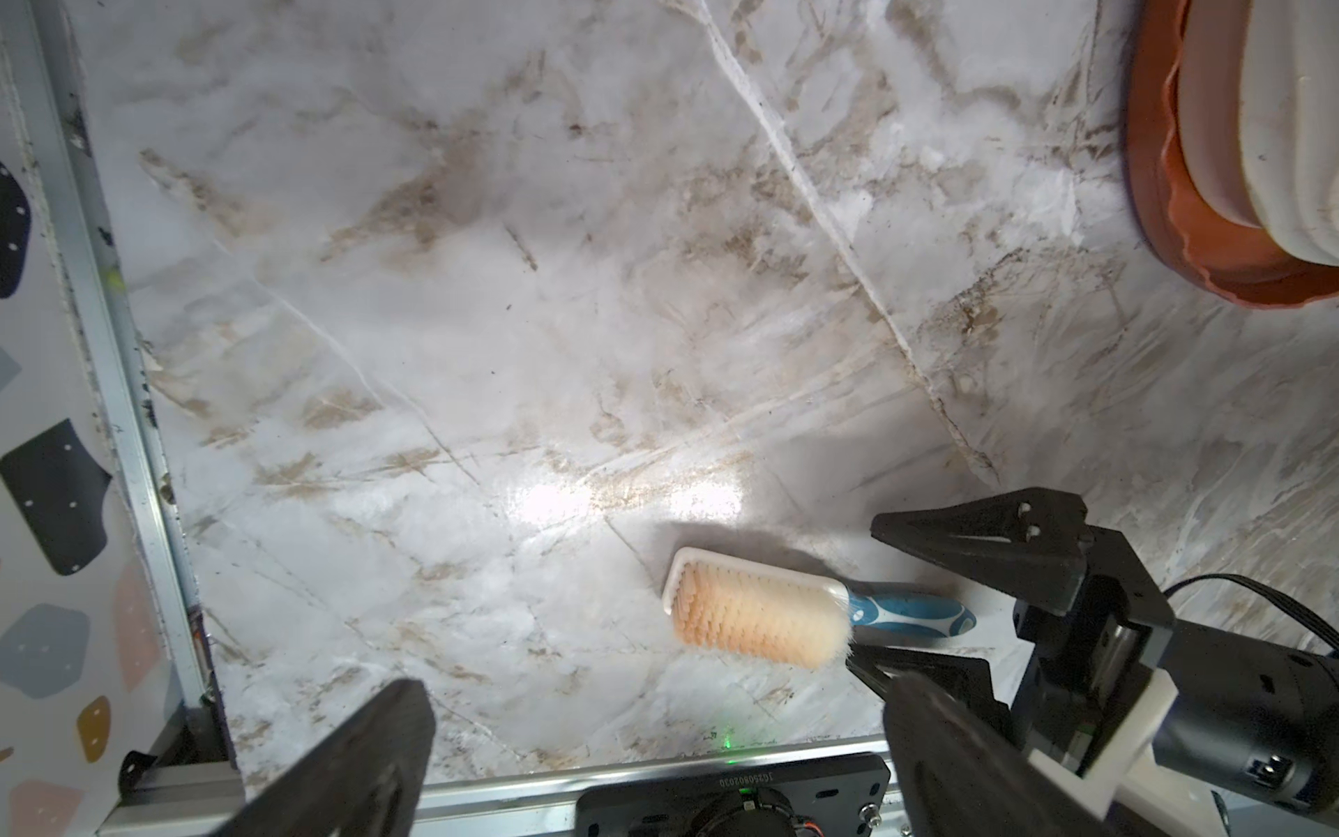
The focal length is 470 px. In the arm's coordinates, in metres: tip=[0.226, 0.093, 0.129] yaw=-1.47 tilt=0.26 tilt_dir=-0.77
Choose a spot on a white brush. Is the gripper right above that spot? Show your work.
White brush: at (741, 605)
Spot straight below the gripper: (606, 472)
Error right in the picture ≈ 0.059 m
Error up in the picture ≈ -0.060 m
Picture right, in the arm's axes = (cos(yaw), sin(yaw)) = (cos(-1.47), sin(-1.47)) = (0.101, -0.995)
Picture up, in the arm's axes = (-sin(yaw), cos(yaw)) = (0.995, 0.101)
Move = error right * picture right + error up * picture up = 0.059 * (0.101, -0.995) + (-0.060) * (0.995, 0.101) = (-0.054, -0.065) m
New position = tip + move = (0.226, 0.093) + (-0.054, -0.065) = (0.172, 0.028) m
Distance to move = sqrt((-0.054)^2 + (-0.065)^2) = 0.085 m
Lined up (within 0.02 m)? 0.085 >= 0.02, so no
